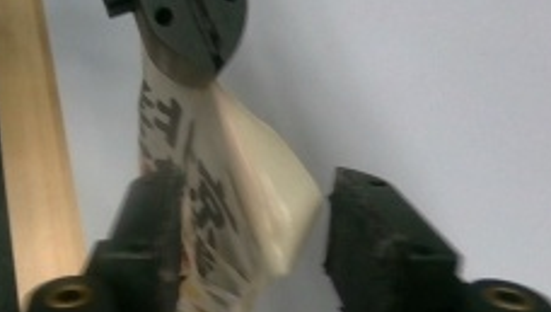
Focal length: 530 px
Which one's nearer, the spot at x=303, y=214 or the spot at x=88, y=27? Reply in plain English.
Going with the spot at x=303, y=214.
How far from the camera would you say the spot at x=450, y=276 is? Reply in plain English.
Close to 7.8 centimetres.
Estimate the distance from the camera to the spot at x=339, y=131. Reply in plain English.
Roughly 35.8 centimetres from the viewpoint.
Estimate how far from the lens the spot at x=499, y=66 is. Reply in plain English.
It's 39.6 centimetres away.
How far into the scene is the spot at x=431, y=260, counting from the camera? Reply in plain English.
Approximately 7.7 centimetres.
